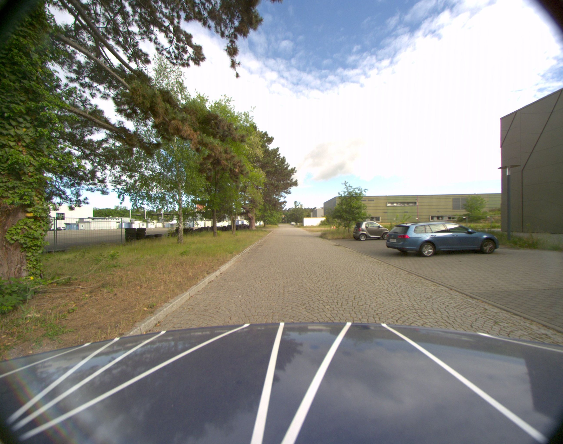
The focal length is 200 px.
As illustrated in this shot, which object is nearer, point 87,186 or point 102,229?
point 87,186

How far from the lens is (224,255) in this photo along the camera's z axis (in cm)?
858

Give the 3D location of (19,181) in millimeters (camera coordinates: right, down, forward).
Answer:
(-4012, -656, 3008)

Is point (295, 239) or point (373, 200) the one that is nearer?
point (295, 239)

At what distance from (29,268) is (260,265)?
573cm

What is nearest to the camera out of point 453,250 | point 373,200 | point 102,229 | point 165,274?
point 165,274

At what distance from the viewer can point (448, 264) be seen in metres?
7.49

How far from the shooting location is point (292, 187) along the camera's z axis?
3296 cm

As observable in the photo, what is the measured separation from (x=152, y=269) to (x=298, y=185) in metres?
28.7

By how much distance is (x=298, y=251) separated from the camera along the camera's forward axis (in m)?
11.3

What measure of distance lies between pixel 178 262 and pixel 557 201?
78.0 feet

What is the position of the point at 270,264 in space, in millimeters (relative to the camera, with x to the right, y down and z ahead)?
(-468, 1624, 7958)

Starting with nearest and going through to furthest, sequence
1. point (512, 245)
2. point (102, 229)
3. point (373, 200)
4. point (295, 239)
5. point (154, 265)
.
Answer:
point (154, 265) → point (512, 245) → point (102, 229) → point (295, 239) → point (373, 200)

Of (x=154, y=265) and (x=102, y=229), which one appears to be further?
(x=102, y=229)

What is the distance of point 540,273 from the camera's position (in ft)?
19.1

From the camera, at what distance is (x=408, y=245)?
8.34 meters

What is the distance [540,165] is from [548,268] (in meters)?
14.5

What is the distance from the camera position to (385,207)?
70.5 meters

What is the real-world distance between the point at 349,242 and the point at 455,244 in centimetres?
776

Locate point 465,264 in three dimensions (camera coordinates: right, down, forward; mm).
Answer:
(6823, 1496, 7388)

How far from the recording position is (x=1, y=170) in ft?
9.00

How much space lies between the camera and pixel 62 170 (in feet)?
11.2

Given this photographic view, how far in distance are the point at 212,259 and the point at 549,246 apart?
14.4 m
